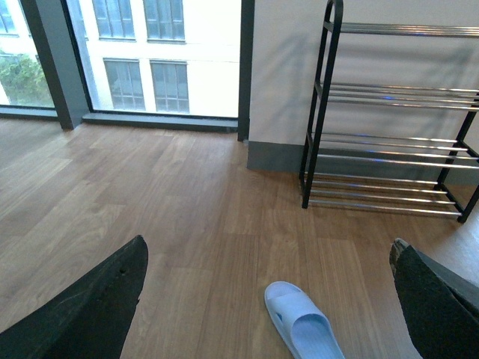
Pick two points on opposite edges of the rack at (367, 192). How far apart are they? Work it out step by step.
True size ≈ 50.5 cm
Opposite edges: (312, 103), (473, 118)
Size in the image = sqrt((473 - 312)^2 + (118 - 103)^2) = 162 px
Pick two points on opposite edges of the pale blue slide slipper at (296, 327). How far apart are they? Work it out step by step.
True size ≈ 8.6 cm
Opposite edges: (281, 337), (321, 312)
Size in the image = sqrt((321 - 281)^2 + (337 - 312)^2) = 47 px
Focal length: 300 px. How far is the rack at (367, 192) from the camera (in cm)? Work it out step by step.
Depth = focal length * true size / size in the image = 300 * 50.5 / 162 = 93.5 cm
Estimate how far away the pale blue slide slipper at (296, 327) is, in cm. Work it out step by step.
Depth = focal length * true size / size in the image = 300 * 8.6 / 47 = 54.9 cm
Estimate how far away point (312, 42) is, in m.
0.895
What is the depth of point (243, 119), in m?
1.331
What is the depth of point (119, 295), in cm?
8.1
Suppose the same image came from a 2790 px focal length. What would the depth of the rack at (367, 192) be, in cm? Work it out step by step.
Depth = focal length * true size / size in the image = 2790 * 50.5 / 162 = 869.7 cm
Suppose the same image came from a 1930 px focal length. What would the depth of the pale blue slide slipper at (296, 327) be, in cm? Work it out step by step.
Depth = focal length * true size / size in the image = 1930 * 8.6 / 47 = 353.1 cm
